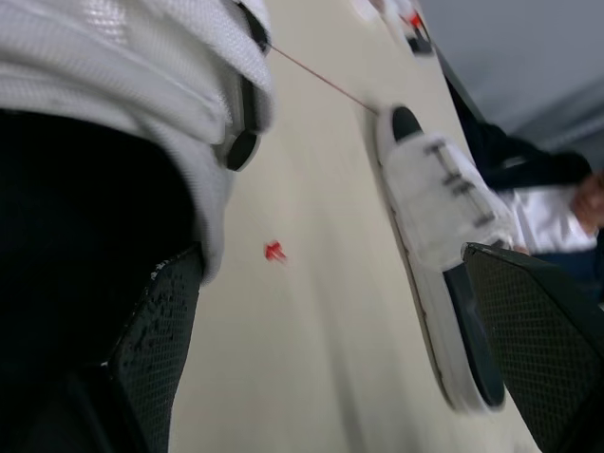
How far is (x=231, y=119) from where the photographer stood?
9.3 centimetres

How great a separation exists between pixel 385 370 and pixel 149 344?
187 millimetres

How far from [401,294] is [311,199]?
108 mm

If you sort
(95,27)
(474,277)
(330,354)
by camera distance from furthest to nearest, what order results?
(330,354) > (474,277) > (95,27)

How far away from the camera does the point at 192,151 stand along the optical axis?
82 mm

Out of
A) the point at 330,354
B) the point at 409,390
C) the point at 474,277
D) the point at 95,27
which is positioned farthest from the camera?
the point at 409,390

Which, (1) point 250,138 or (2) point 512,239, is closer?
(1) point 250,138

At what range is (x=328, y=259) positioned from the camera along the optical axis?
21.1cm

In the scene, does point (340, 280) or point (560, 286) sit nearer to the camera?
point (560, 286)

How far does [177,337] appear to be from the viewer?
76 mm

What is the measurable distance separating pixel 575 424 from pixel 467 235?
22.8cm

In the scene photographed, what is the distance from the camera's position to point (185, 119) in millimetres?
79

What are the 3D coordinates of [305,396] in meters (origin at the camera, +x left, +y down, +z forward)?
(-0.001, 0.074, 0.163)

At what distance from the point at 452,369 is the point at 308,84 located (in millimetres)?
233

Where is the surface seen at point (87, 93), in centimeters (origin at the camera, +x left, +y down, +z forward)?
(3.9, -2.5, 6.8)

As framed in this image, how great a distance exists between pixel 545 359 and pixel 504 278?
19mm

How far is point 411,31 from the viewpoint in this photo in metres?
0.637

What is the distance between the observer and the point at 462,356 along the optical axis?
0.887ft

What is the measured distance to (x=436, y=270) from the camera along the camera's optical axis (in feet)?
0.925

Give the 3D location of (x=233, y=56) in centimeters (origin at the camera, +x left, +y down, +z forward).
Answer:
(1.5, -3.8, 8.3)

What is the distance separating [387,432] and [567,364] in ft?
0.551

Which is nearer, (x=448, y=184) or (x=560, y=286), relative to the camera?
(x=560, y=286)

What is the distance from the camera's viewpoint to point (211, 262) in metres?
0.094
